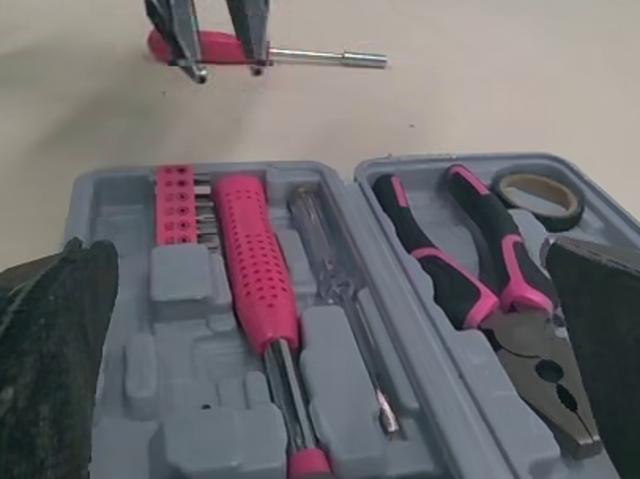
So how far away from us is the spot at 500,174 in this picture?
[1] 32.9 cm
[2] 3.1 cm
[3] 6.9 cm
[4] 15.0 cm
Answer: 1
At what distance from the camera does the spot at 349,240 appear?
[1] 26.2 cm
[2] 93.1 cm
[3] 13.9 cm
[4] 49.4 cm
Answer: 1
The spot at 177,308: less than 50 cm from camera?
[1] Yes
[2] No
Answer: 1
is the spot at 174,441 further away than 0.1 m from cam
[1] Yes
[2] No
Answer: 1
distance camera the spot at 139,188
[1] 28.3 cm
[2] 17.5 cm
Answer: 1
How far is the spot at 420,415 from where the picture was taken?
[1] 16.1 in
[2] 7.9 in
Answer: 2
